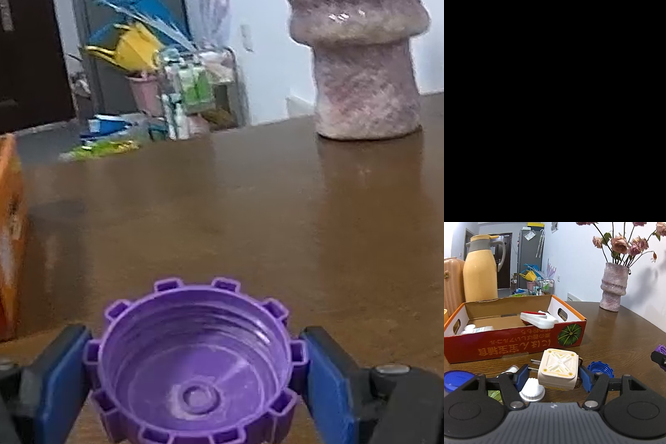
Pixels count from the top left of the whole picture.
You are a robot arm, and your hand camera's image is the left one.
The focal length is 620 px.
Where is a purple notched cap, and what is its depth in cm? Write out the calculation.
Location: (194, 383)
Endpoints: (92, 378), (298, 375)
Apparent size = √((298 − 92)² + (378 − 375)²) = 206 px
Real size ≈ 4.3 cm
Distance from the camera = focal length × real size / apparent size = 620 × 4.3 / 206 = 12.9 cm
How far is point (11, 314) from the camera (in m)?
0.33
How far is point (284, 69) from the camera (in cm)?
160.4
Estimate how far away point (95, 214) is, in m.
0.49
